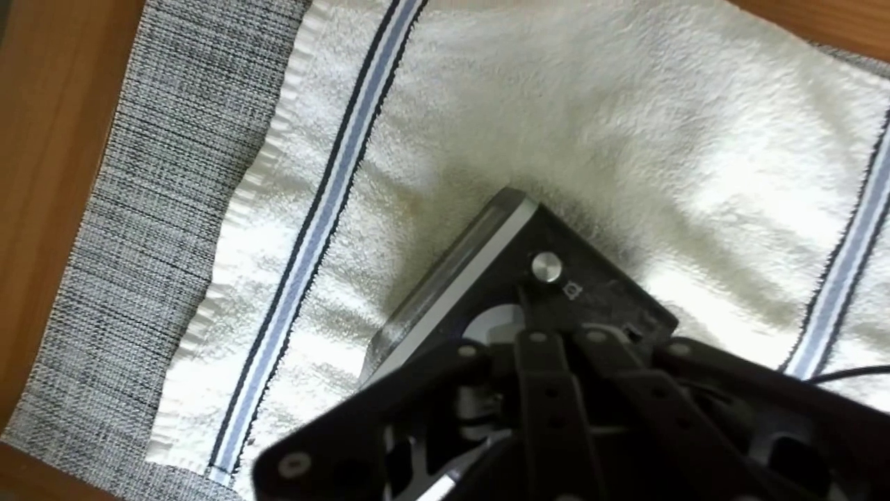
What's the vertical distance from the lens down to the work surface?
0.244 m.
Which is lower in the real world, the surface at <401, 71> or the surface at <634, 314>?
The surface at <401, 71>.
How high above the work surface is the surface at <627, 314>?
0.064 m.
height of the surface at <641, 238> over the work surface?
0.000 m.
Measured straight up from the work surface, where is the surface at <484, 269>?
0.064 m.
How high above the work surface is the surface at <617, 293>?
0.064 m.
